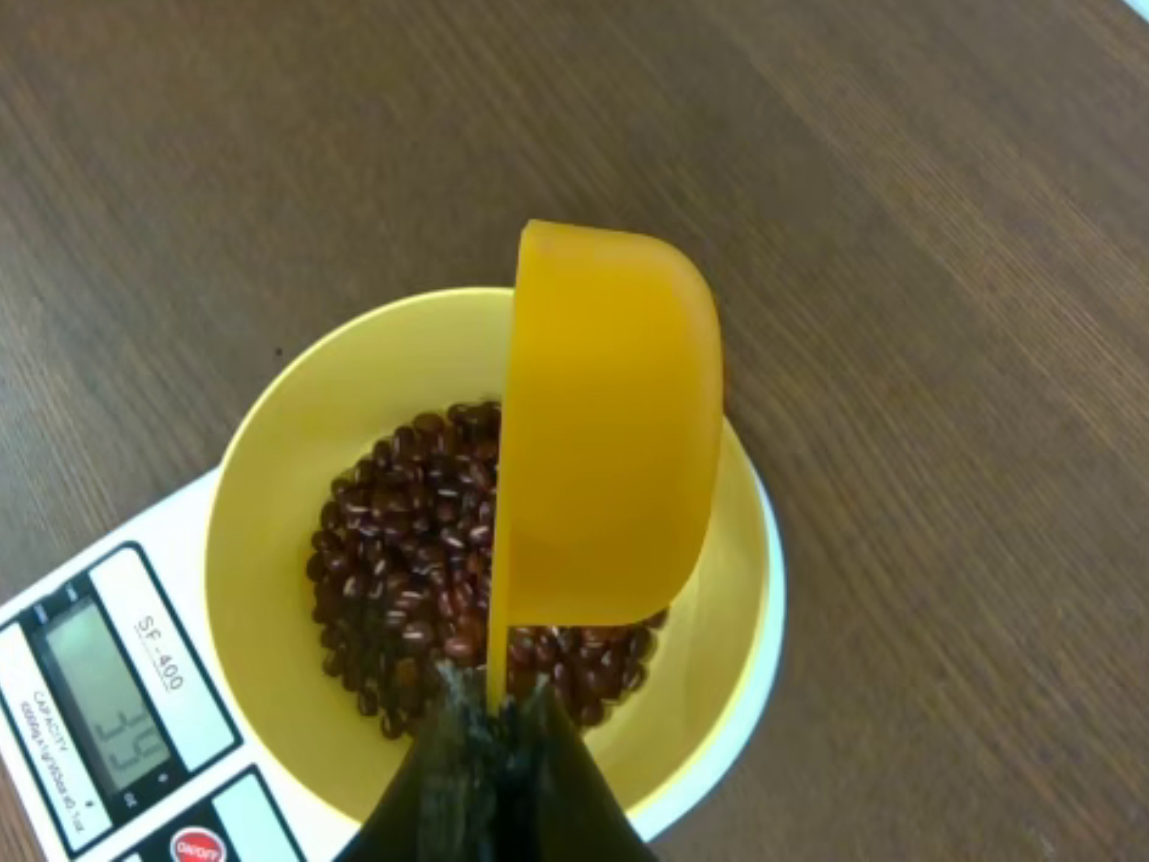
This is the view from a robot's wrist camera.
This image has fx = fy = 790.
How distant is the pale yellow bowl at (410, 361) from the white scale at (152, 785)?
Answer:
About 5.3 inches
Quick question, how long is the scoop?
Answer:
About 2.3 inches
Is the pale yellow bowl or is the scoop the farther one from the camera?
Answer:
The pale yellow bowl
